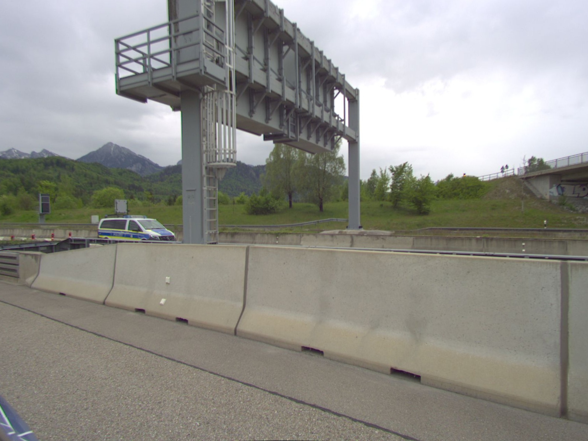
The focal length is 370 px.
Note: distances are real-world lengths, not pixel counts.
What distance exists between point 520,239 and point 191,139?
17.0 metres

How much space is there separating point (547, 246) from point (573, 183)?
4307 centimetres

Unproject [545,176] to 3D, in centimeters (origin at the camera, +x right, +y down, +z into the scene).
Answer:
(3629, -622, 5376)

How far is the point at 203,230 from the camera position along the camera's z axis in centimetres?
937

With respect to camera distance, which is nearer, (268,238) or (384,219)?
(268,238)

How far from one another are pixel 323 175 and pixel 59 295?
142 ft

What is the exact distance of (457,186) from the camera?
6019cm

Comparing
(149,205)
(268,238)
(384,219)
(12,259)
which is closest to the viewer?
(12,259)

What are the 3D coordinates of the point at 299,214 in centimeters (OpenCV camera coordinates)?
(78, -85, 5330)

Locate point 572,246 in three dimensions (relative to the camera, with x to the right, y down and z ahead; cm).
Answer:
(1320, 122, 1773)

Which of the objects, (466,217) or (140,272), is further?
(466,217)

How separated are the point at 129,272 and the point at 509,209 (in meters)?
54.0

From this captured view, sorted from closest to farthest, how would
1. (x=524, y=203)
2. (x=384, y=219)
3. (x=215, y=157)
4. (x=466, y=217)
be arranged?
(x=215, y=157) → (x=466, y=217) → (x=384, y=219) → (x=524, y=203)

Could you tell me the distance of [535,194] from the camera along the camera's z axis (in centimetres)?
5484

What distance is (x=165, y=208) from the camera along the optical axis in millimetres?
70457

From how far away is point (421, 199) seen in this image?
159 feet

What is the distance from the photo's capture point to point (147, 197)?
65256 mm

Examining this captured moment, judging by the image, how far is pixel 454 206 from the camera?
2081 inches

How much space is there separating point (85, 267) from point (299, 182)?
1755 inches

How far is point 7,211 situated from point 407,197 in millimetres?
82385

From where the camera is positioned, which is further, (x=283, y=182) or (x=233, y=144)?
(x=283, y=182)

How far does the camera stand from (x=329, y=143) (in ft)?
67.2

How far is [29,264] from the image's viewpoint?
933 cm
